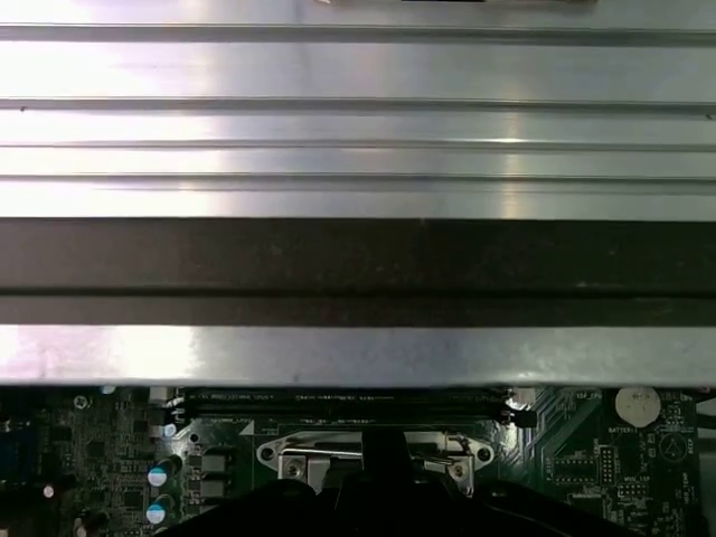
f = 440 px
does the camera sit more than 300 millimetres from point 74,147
Nope.
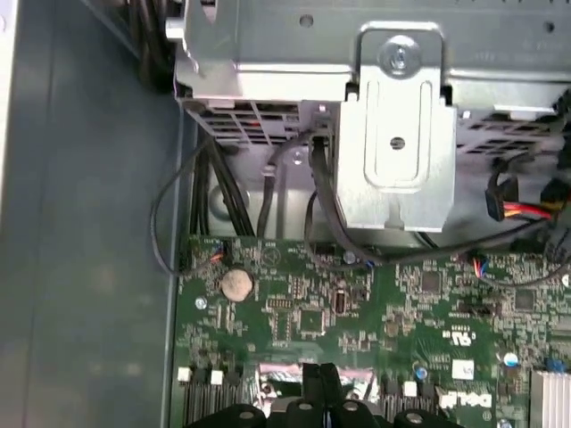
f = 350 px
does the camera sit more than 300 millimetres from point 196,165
Nope.
